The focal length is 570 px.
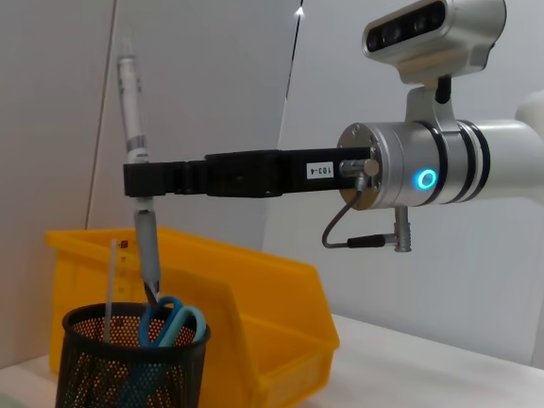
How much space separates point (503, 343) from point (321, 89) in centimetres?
43.2

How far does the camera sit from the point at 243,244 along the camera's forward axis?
849mm

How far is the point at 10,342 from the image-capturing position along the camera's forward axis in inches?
19.08

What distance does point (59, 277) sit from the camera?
47.0 cm

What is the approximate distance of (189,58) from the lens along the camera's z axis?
63.9 cm

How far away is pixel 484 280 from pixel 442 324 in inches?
3.28

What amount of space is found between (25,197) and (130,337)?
0.183 m

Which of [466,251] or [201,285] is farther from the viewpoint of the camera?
[466,251]

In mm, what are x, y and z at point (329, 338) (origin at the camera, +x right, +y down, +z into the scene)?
(49, 116, 496)

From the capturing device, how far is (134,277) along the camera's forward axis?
1.405 feet

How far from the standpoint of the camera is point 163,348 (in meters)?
0.293

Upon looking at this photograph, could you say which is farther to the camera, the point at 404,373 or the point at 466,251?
the point at 466,251

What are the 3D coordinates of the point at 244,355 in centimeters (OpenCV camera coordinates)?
(-1.9, 10.1, 38.4)

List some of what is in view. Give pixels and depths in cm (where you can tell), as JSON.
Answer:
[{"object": "thin white ruler-looking stick", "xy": [109, 289]}, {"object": "grey pen", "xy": [147, 245], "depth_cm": 33.4}]

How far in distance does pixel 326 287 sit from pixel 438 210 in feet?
0.659

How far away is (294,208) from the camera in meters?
0.885

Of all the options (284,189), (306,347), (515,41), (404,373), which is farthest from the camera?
(515,41)

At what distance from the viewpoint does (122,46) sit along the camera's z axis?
54.1 cm
